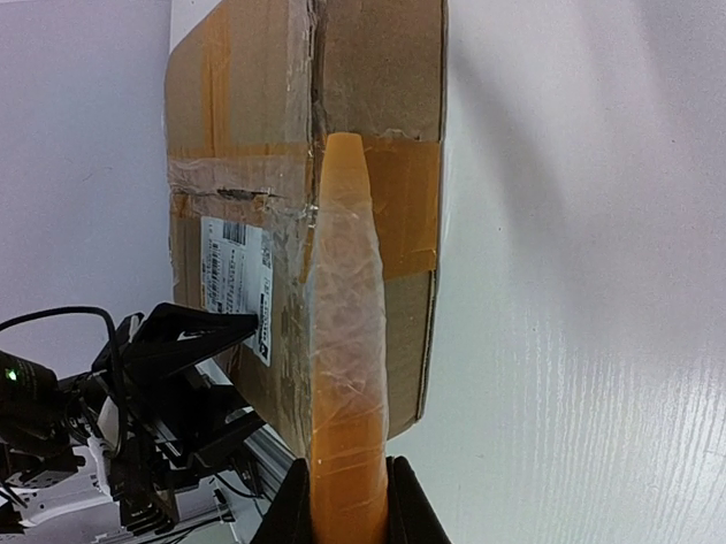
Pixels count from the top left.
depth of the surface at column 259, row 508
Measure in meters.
0.504
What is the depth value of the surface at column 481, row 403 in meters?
0.186
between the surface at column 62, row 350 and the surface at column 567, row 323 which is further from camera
surface at column 62, row 350
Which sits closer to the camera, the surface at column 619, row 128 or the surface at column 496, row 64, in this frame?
surface at column 619, row 128
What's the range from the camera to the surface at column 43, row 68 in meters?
0.468
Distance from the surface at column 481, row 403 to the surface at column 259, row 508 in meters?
0.479
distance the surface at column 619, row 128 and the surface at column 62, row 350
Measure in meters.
0.757
